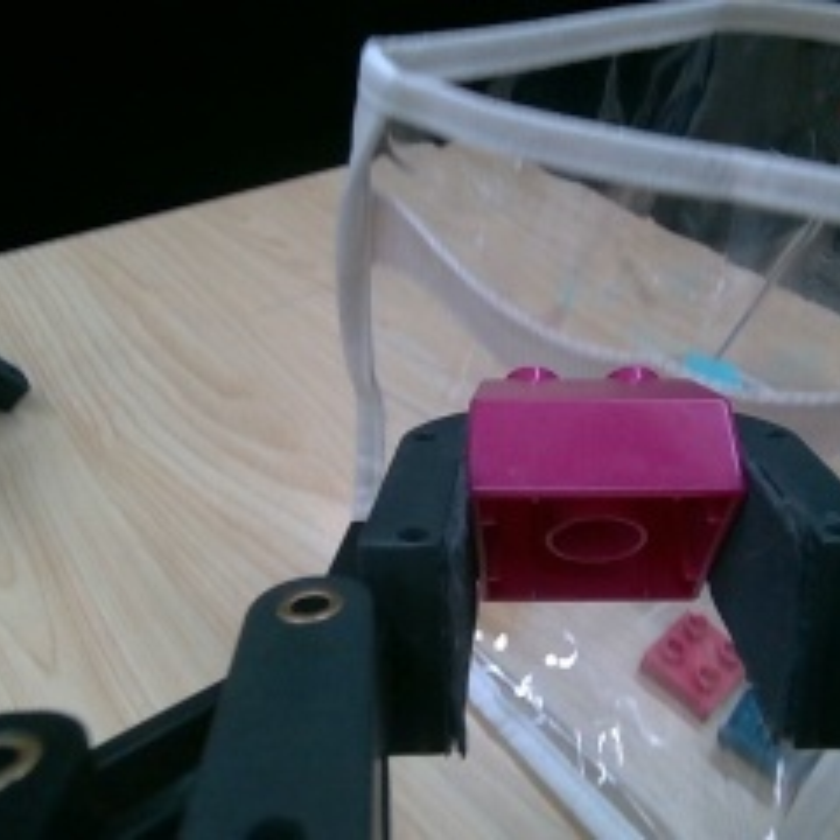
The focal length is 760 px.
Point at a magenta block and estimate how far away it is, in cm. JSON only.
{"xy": [607, 467], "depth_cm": 9.0}
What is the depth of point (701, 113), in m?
0.286
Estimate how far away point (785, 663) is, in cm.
7.8
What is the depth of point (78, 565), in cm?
31.1
